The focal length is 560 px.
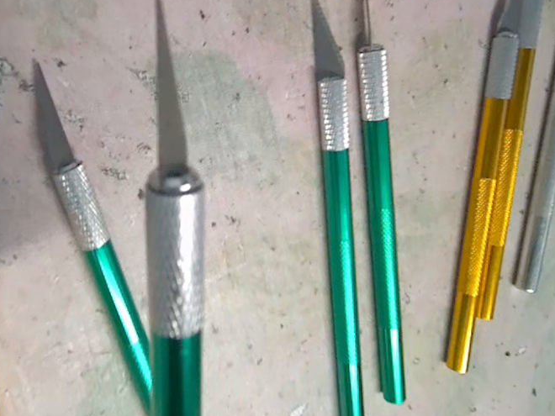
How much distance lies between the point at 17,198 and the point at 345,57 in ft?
0.333

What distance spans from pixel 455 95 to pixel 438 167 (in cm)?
2.4

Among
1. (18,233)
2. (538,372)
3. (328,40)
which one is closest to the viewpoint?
(18,233)

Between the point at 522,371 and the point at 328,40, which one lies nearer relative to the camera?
the point at 328,40

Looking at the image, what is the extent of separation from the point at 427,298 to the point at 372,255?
3.6 cm

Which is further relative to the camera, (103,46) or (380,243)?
(380,243)

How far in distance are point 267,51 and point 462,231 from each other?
104 mm

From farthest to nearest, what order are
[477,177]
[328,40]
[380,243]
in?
1. [477,177]
2. [380,243]
3. [328,40]

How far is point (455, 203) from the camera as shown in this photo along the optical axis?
8.46 inches

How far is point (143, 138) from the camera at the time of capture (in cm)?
14.0

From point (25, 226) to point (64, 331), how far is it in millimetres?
28

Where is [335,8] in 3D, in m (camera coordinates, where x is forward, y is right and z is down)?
(0.167, 0.016, -0.055)

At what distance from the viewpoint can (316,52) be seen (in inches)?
6.52

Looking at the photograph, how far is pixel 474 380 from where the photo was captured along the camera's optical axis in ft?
0.796

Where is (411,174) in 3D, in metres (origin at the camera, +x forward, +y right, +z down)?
(0.199, 0.043, -0.011)

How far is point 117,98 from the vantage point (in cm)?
13.4

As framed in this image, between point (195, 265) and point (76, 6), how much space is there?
0.074 meters

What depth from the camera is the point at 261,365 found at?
0.590ft

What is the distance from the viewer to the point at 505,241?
0.733 feet

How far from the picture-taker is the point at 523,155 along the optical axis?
9.10 inches

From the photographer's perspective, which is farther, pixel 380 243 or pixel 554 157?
pixel 554 157

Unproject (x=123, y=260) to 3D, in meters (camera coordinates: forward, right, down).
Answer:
(0.145, -0.041, 0.013)

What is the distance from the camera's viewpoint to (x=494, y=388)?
9.89 inches
